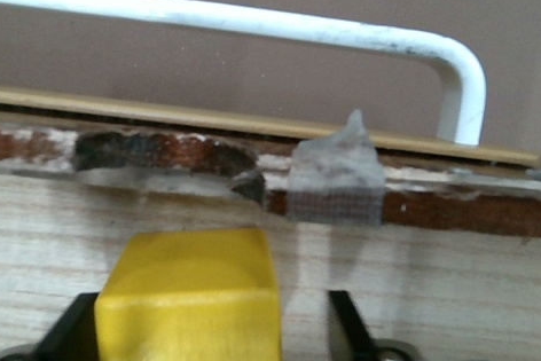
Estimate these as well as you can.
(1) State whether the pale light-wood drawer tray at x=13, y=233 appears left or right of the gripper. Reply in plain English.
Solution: Confirmed: left.
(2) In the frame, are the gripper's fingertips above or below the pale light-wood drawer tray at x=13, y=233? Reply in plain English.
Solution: The gripper's fingertips appear below the pale light-wood drawer tray at x=13, y=233 in the frame.
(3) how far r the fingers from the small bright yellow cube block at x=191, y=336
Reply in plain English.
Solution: About 5.1 centimeters from the small bright yellow cube block at x=191, y=336.
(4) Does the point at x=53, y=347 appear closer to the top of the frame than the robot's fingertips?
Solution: No.
